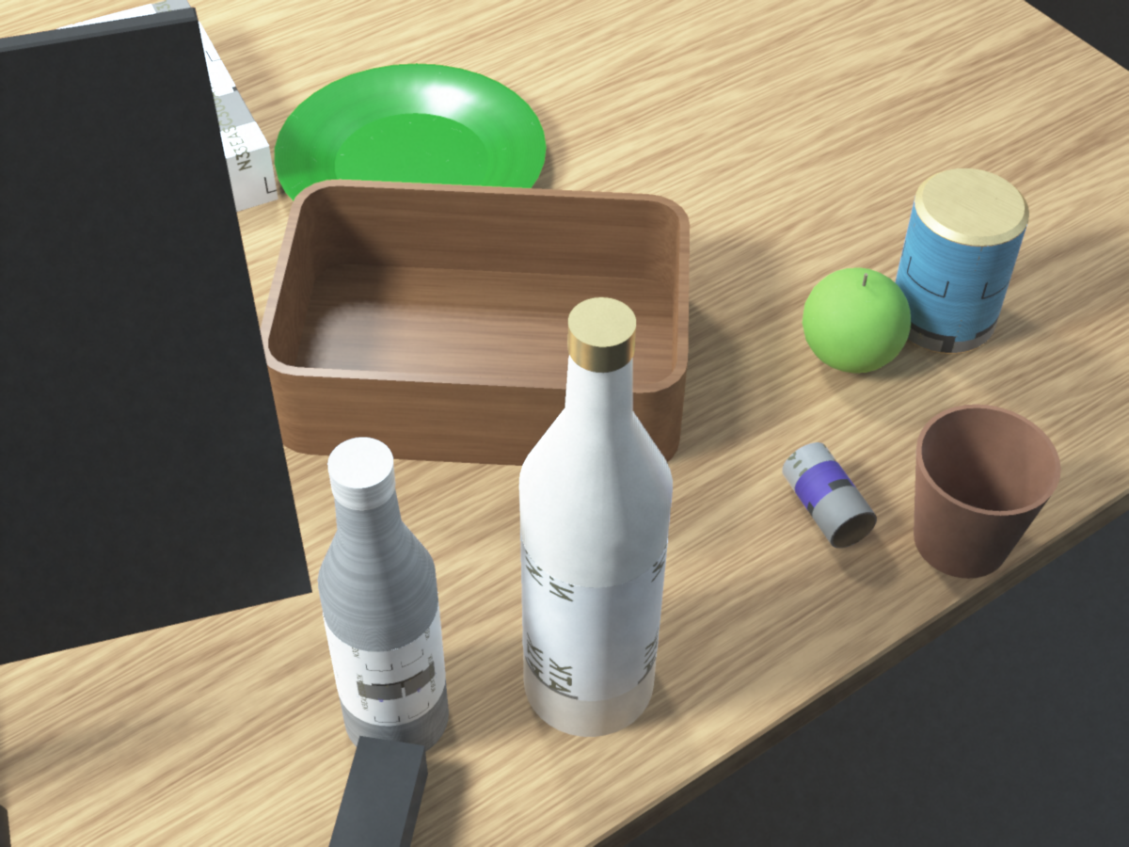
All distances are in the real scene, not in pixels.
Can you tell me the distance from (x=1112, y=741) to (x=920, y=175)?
755 mm

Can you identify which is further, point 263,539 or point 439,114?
point 439,114

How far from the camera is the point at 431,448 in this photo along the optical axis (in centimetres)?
102.7

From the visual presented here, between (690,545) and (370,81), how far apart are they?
497 millimetres

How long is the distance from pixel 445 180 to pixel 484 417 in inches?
10.95

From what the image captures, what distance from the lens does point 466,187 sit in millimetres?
1093

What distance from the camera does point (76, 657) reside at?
93.9 centimetres

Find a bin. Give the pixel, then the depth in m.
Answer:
[466,313], 1.119 m

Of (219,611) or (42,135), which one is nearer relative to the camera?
(42,135)

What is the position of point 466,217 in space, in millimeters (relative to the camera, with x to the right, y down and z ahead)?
(-68, -143, 1108)

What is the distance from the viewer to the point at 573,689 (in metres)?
0.870

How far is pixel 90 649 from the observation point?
94.3cm

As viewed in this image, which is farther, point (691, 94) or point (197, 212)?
point (691, 94)

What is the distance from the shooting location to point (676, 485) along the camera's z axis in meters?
1.026

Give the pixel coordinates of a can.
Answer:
[960, 257]

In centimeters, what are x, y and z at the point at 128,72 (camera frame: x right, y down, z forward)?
(-16.2, -13.0, 59.1)

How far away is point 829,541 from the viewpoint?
984mm

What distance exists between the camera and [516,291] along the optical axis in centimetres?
113.3

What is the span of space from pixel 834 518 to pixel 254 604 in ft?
1.161
